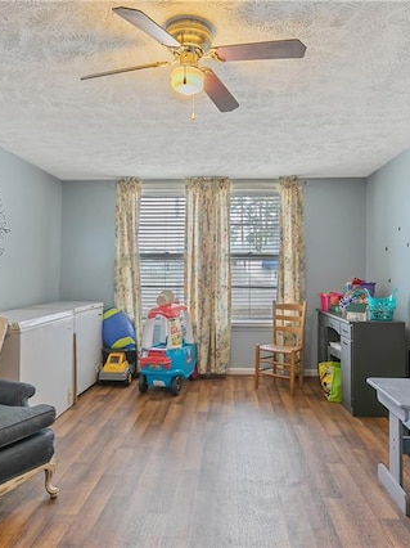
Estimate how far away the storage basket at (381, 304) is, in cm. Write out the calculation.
Edge pixels: (392, 291), (392, 320)
True size ≈ 26.8 cm
Apparent size = 320 − 291 = 29 px
Focal length ≈ 430 px
Depth = focal length × true size ÷ apparent size = 430 × 26.8 ÷ 29 = 397.4 cm
